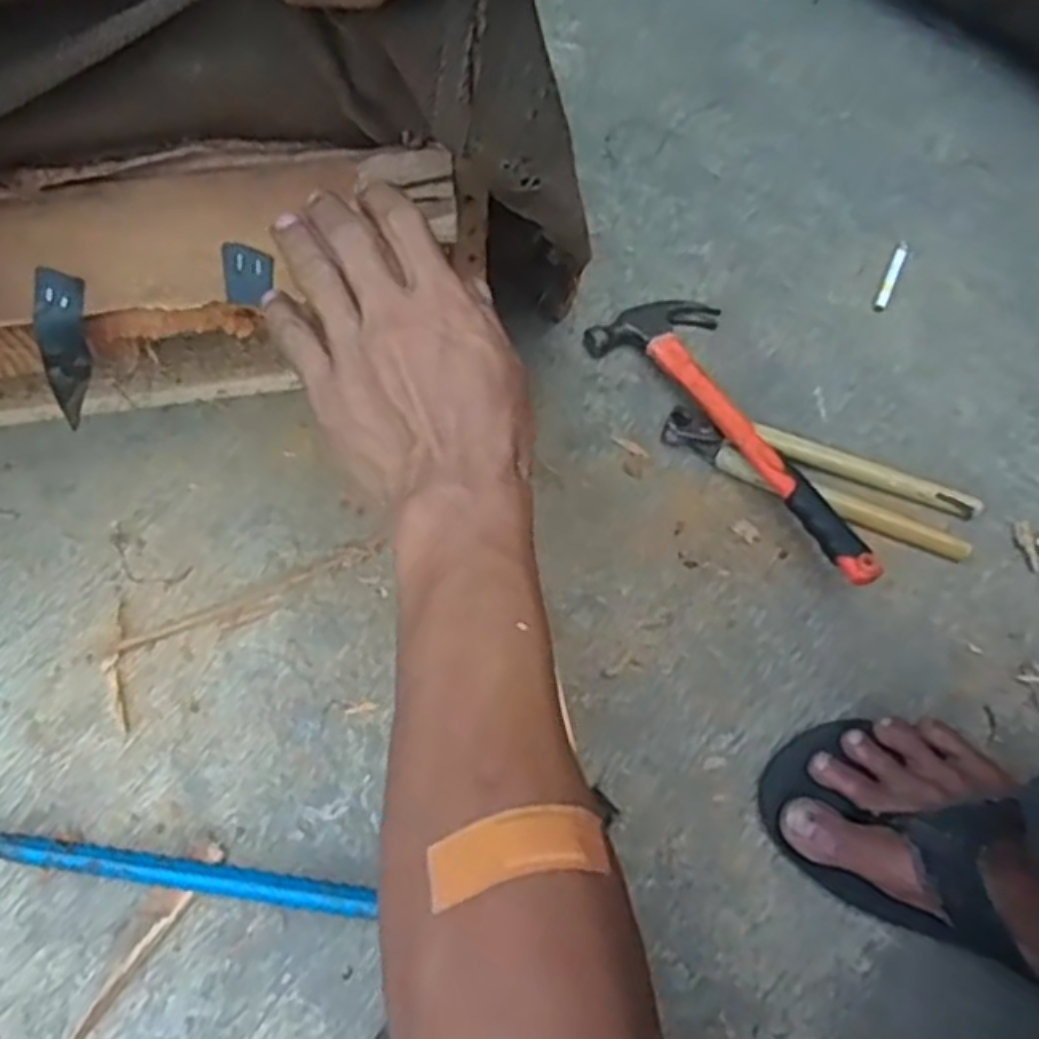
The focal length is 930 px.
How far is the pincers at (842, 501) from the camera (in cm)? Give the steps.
Opposite edges: (665, 421), (960, 562)
Physical span across the view ≈ 23.6 cm
Span in pixels = √((960 − 665)² + (562 − 421)²) = 327 px
Depth = focal length × physical span / span in pixels = 930 × 23.6 / 327 = 67.1 cm
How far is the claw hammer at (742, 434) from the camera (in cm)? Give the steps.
Opposite edges: (594, 326), (881, 575)
Physical span across the view ≈ 27.3 cm
Span in pixels = √((881 − 594)² + (575 − 326)²) = 380 px
Depth = focal length × physical span / span in pixels = 930 × 27.3 / 380 = 66.8 cm
